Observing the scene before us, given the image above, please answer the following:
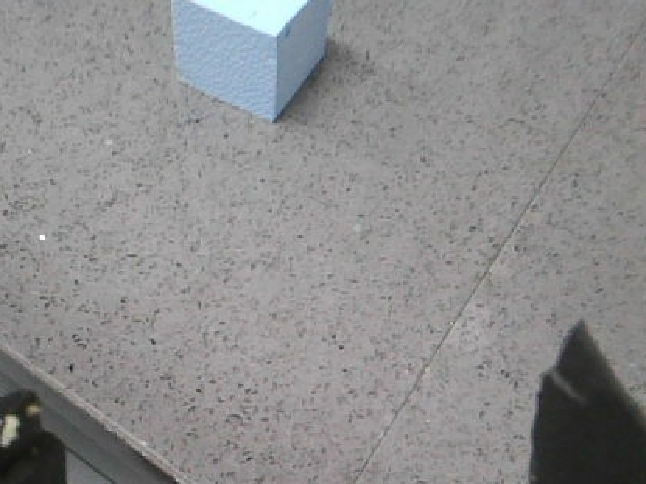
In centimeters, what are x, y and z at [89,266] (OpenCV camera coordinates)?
(-10.7, 1.1, 34.5)

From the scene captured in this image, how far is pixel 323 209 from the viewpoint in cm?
37.6

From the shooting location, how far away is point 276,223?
1.209 feet

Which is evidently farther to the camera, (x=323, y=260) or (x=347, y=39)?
(x=347, y=39)

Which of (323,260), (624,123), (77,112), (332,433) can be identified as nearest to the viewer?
(332,433)

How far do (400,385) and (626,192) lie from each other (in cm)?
16.5

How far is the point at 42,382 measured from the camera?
316mm

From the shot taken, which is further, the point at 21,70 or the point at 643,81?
the point at 643,81

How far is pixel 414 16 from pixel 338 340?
22.2cm

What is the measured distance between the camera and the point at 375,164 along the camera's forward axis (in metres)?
0.395

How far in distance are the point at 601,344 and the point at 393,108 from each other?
16.0 centimetres

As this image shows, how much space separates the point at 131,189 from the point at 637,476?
0.315 meters

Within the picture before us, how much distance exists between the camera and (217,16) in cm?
36.1

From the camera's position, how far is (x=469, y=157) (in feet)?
1.325

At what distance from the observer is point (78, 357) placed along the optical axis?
32.1 cm

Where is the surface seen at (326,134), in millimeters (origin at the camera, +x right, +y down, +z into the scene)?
(2, -56, 402)

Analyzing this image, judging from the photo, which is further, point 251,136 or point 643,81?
point 643,81

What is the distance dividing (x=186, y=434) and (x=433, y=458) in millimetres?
100

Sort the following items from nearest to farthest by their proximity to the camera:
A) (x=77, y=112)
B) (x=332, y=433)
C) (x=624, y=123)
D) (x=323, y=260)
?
(x=332, y=433)
(x=323, y=260)
(x=77, y=112)
(x=624, y=123)

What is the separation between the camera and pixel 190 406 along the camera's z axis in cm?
31.4

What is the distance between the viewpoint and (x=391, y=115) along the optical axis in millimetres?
414

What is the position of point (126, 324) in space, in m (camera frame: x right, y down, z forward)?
(-0.086, 0.036, 0.331)

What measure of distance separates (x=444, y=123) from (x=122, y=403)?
0.222 metres
